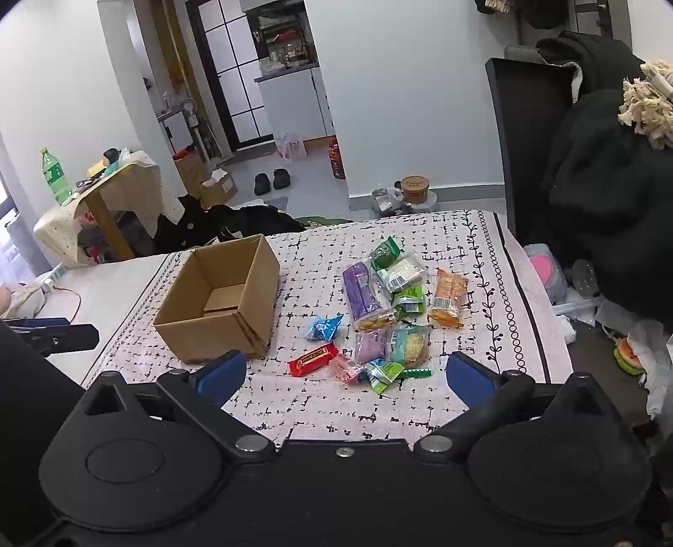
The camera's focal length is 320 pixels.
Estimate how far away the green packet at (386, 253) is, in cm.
55.7
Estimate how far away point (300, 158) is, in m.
2.451
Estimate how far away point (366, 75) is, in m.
1.198
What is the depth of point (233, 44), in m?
2.380
